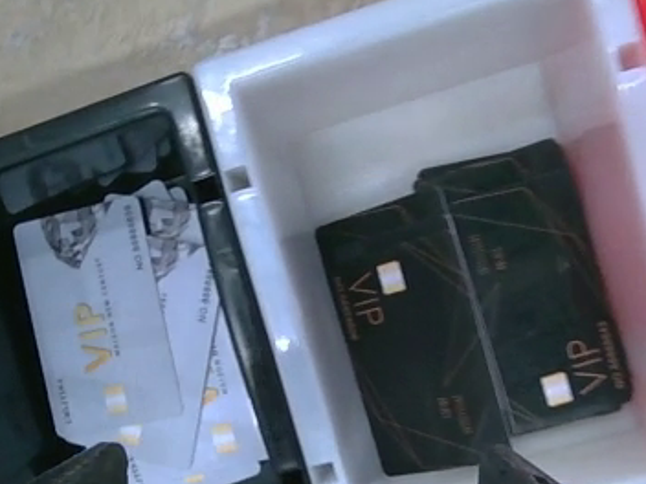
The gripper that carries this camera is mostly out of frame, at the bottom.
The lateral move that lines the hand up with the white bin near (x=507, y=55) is 0.066m right.
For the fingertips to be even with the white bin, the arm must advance 0.157m.
